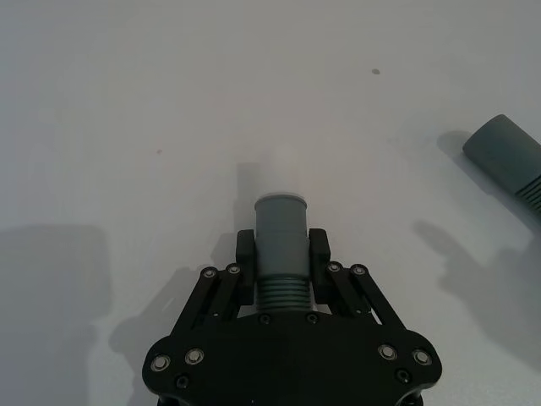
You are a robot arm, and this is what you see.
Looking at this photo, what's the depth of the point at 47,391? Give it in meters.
0.108
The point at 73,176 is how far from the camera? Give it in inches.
5.6
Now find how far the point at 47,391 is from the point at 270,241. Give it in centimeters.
9.1
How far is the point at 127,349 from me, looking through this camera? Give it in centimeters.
11.7
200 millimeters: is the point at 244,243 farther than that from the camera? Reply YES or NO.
NO
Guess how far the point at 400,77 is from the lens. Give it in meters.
0.204
